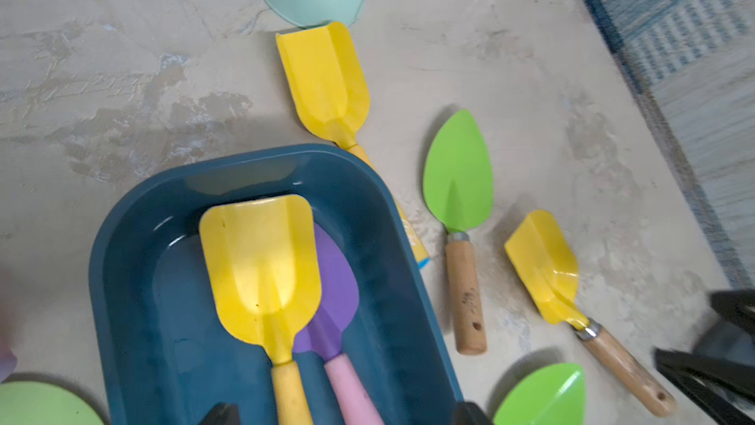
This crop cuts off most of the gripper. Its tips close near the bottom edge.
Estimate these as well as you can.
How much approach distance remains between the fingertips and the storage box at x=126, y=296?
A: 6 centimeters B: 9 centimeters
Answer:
B
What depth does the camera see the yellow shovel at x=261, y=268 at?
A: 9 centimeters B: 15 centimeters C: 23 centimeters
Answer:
C
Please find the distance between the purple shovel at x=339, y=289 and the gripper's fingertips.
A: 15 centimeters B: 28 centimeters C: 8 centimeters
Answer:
A
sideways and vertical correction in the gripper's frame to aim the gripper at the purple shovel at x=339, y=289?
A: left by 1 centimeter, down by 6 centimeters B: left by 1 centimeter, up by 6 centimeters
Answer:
A
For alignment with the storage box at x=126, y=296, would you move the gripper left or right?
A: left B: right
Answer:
A
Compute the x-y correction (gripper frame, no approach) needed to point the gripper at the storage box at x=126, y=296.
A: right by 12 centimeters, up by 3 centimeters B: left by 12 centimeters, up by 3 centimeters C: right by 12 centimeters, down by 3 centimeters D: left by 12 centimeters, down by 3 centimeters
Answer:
D
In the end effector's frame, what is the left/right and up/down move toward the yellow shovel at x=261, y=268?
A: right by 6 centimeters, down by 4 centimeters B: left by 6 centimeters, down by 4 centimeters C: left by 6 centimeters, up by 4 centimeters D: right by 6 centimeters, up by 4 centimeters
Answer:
B
